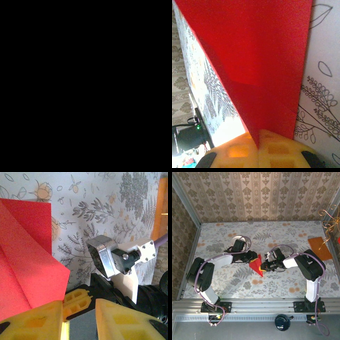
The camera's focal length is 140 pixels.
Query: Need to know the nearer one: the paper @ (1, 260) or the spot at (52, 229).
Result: paper @ (1, 260)
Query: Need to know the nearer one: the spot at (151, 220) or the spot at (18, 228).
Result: spot at (18, 228)
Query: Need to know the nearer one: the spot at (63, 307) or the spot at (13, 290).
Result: spot at (13, 290)
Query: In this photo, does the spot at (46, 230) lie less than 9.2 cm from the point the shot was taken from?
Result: No.
